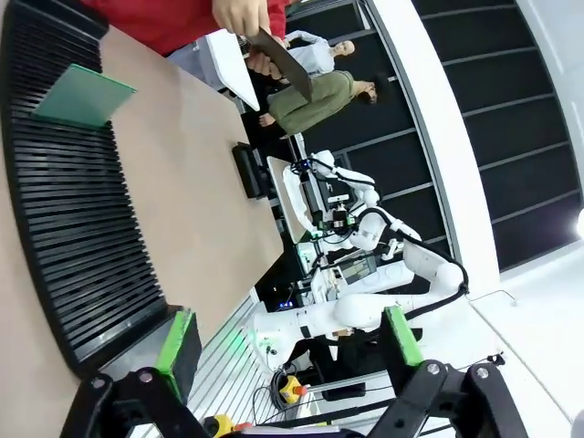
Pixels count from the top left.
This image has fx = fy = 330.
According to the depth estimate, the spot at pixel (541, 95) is 14ft from the camera.
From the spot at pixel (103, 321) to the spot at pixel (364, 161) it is 17ft.
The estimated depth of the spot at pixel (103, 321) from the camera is 1ft.
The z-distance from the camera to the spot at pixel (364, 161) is 17ft.
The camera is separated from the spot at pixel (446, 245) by 17ft.
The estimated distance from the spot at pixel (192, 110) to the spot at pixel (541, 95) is 20ft.
